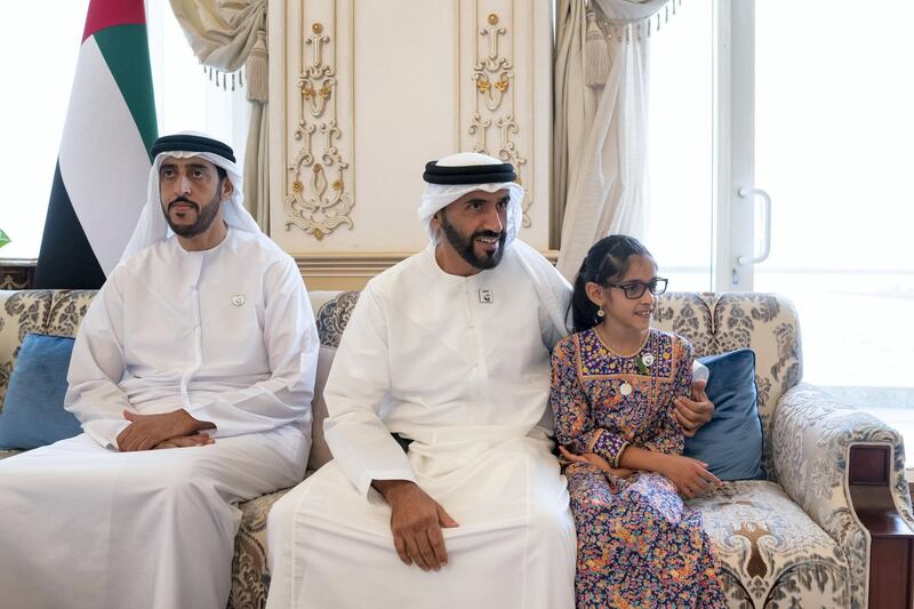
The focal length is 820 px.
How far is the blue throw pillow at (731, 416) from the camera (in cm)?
236.3
